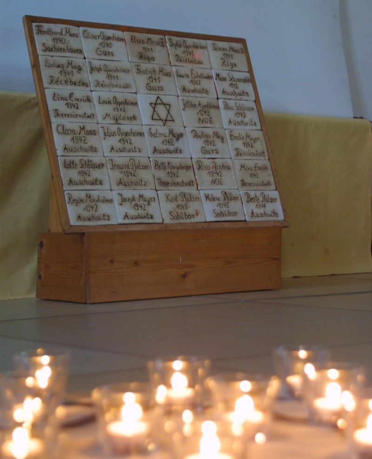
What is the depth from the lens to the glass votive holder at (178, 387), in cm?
98.7
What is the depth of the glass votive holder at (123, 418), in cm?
79.6
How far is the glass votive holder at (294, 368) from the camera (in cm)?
110.4
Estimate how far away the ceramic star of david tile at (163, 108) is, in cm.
264.1
